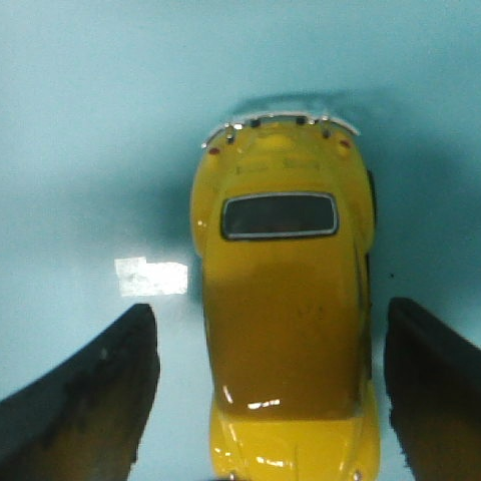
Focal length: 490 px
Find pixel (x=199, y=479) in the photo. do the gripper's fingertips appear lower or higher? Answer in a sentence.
In the photo, the gripper's fingertips appear higher than pixel (x=199, y=479).
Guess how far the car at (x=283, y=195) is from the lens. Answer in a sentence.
In camera coordinates, the car has a depth of 10.6 centimetres.
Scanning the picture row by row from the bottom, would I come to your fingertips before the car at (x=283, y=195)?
Yes.
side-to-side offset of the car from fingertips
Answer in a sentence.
The side offset from the fingertips to the car works out to 0.4 centimetres right.
